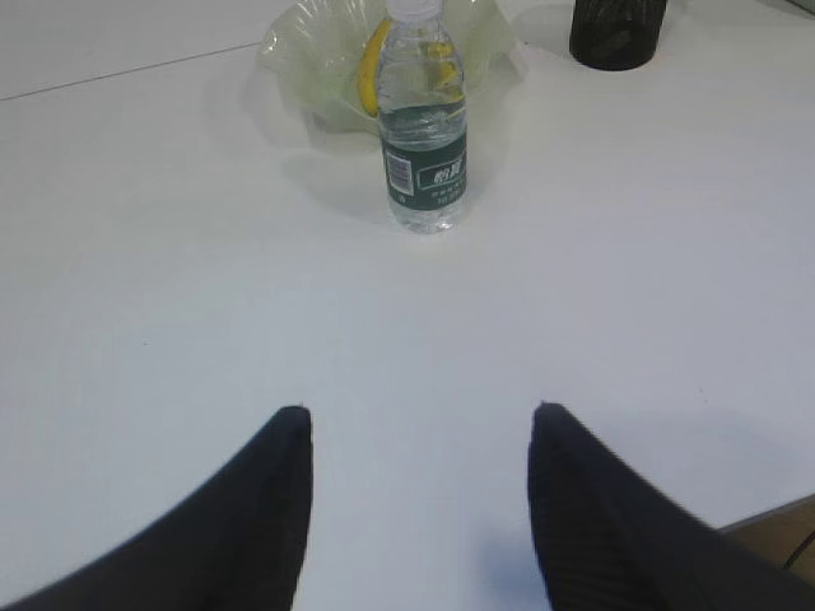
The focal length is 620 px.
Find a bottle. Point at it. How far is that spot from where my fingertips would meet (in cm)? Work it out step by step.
Where the fingertips would meet: at (420, 450), depth ≈ 12.0 cm
Bottle: at (420, 75), depth ≈ 37.6 cm
Ahead = object depth - fingertip depth = 37.6 - 12.0 = 25.6 cm
Right of the fingertips ≈ 0.5 cm
Down from the fingertips ≈ -15.8 cm
Total distance = sqrt(ahead^2 + right^2 + down^2) = sqrt(25.6^2 + 0.5^2 + (-15.8)^2) = 30.1 cm
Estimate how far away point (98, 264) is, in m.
0.475
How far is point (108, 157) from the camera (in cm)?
55.5
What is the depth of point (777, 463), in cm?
33.9
